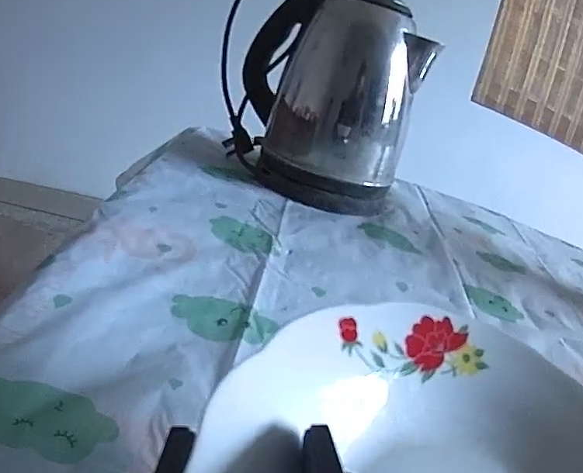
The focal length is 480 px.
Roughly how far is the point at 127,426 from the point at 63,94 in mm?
1953

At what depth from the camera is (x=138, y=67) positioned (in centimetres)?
172.6

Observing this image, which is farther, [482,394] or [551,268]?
[551,268]

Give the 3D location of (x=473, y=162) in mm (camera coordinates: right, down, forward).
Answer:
(717, -313, 1779)

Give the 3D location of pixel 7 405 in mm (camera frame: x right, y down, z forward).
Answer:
(-128, 72, 176)

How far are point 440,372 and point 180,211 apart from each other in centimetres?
29.6

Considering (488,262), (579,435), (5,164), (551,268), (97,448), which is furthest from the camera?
(5,164)

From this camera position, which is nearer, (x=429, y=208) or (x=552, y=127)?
(x=429, y=208)

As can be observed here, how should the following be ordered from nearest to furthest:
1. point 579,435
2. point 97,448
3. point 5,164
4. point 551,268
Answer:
1. point 579,435
2. point 97,448
3. point 551,268
4. point 5,164

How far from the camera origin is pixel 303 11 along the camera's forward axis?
0.499 metres

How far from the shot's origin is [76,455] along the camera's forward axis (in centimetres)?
16.5

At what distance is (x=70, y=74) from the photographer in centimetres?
174.9

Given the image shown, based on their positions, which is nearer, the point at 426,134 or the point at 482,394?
the point at 482,394

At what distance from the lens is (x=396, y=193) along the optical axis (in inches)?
25.16

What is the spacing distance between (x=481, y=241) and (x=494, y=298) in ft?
0.534

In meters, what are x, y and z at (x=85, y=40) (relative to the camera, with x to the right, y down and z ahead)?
(-0.804, -0.831, 1.689)

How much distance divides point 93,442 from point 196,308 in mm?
121

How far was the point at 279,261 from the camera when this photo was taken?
1.204 ft

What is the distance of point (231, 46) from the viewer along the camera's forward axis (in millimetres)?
1673

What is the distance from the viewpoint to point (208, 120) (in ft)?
5.899

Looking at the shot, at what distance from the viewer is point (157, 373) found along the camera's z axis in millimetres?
224

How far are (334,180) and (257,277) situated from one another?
0.639 feet

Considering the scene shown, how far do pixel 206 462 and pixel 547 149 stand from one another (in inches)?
78.53
